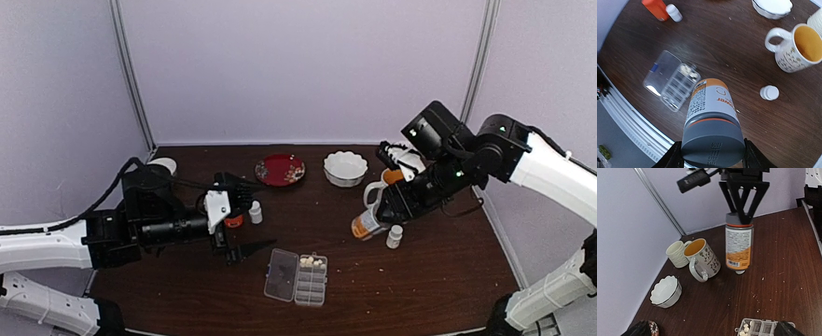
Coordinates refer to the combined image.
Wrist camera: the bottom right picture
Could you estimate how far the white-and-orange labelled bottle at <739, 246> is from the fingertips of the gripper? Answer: About 19 cm.
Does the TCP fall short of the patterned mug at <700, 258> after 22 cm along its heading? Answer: Yes.
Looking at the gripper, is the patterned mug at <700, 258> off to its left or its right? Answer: Left.
